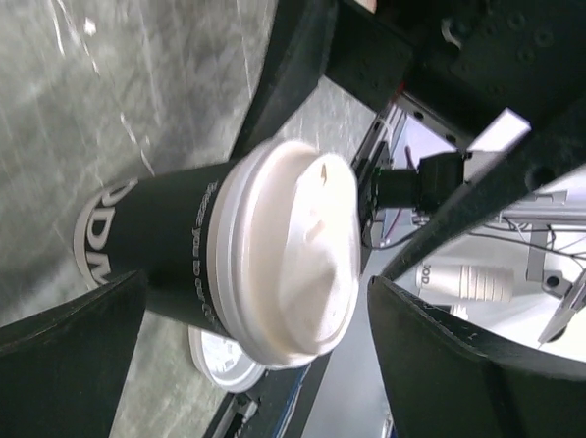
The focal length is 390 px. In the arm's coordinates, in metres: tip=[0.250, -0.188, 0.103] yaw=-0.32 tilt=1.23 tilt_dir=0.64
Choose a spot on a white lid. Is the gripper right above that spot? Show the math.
White lid: pixel (293, 288)
Where the gripper would land: (255, 283)
Offset right in the picture ≈ -0.006 m (as if seen from straight overhead; perspective puts the point's pixel right of the landing spot)
Offset up in the picture ≈ 0.000 m
Picture right, in the arm's axes = (cos(yaw), sin(yaw)) = (cos(-0.32), sin(-0.32)) = (0.949, -0.315)
Picture up, in the arm's axes = (-sin(yaw), cos(yaw)) = (0.315, 0.949)
Move = offset right × picture right + offset up × picture up = -0.006 × (0.949, -0.315) + 0.000 × (0.315, 0.949) = (-0.006, 0.002) m
Target = tip + move = (0.250, -0.188) + (-0.006, 0.002) = (0.244, -0.186) m
Length of the move = √((-0.006)² + 0.002²) = 0.006 m
Lined up (within 0.02 m)? 0.006 < 0.02, so yes
